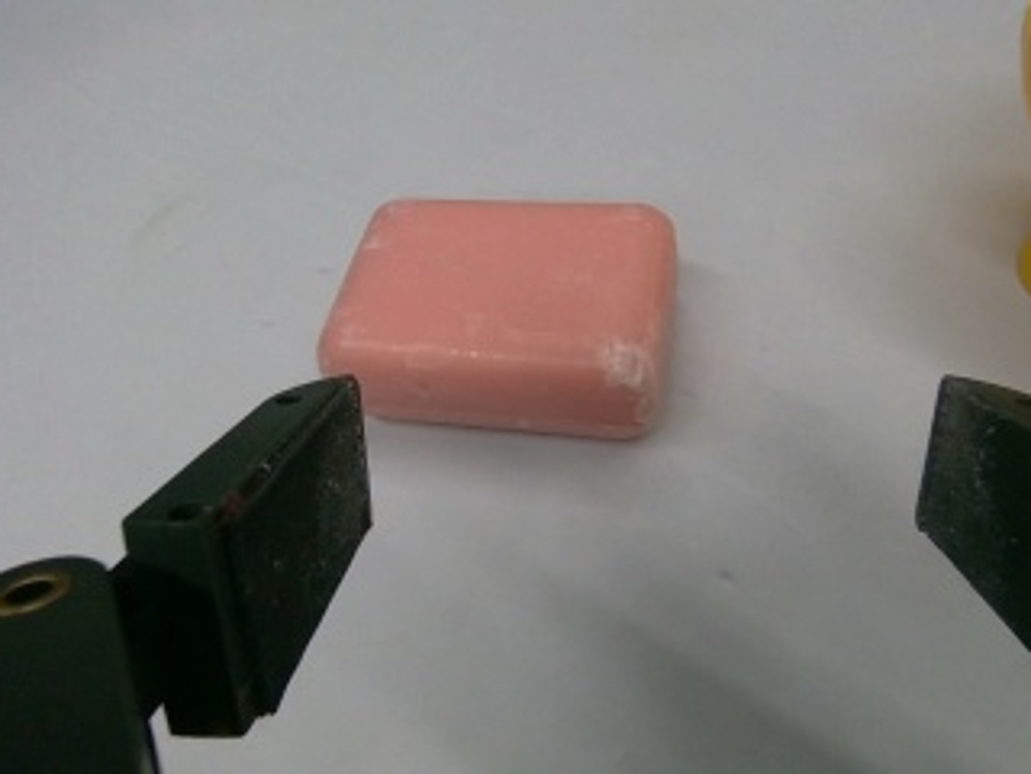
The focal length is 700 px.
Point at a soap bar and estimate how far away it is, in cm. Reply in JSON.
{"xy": [504, 317], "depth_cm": 14.9}
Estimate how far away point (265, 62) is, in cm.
26.8
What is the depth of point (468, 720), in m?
0.134
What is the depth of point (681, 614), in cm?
14.0
